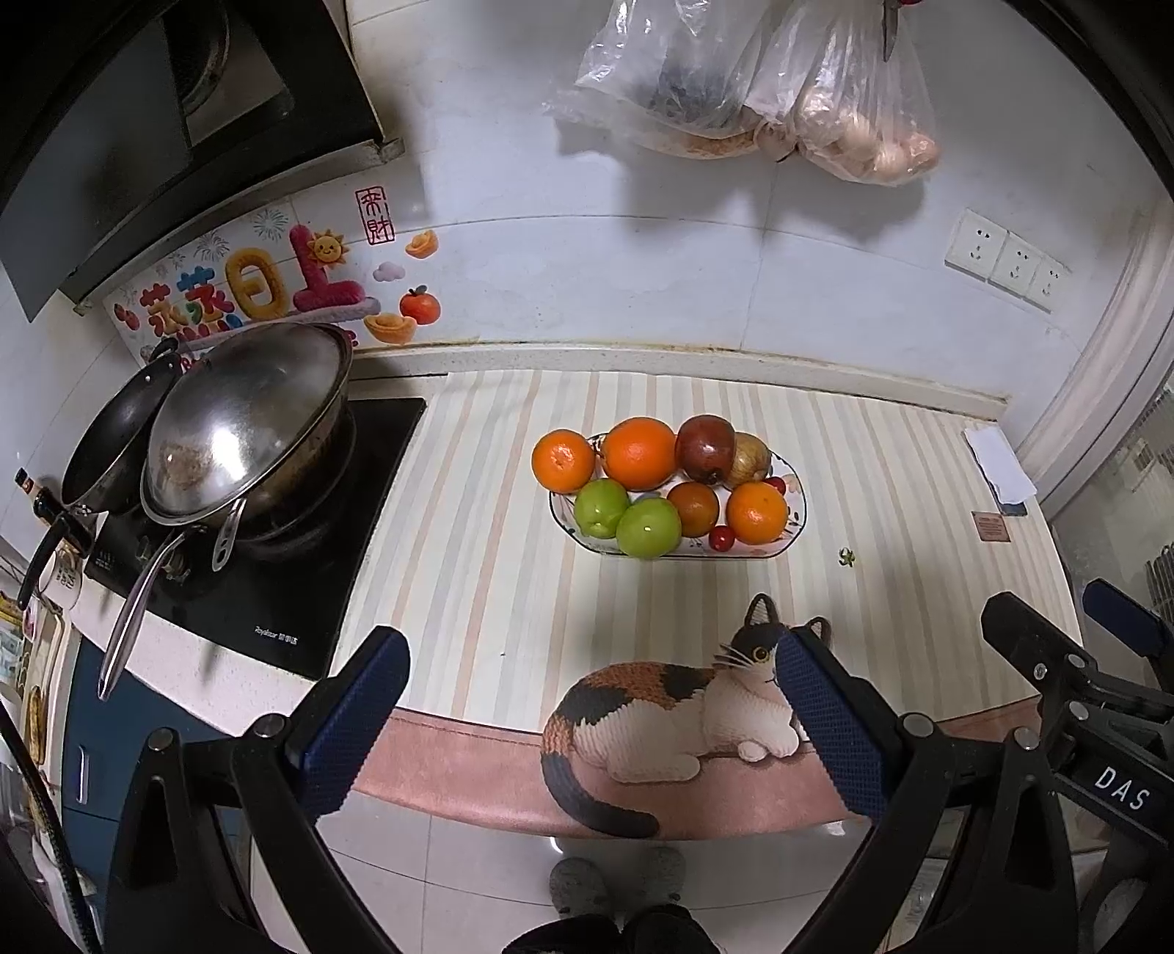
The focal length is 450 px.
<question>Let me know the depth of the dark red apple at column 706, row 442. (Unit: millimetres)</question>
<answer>406 mm</answer>
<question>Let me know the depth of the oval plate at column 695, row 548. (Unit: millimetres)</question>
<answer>446 mm</answer>
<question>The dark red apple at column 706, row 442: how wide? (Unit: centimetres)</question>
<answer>5.7 cm</answer>
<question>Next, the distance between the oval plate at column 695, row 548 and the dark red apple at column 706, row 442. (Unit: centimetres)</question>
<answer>11.1 cm</answer>
